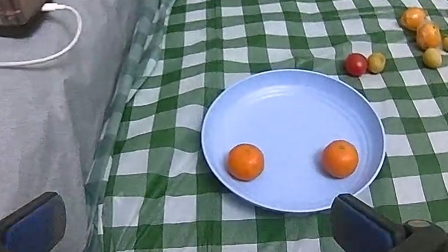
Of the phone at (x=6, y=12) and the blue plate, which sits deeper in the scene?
blue plate

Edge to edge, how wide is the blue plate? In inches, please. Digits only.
7.7

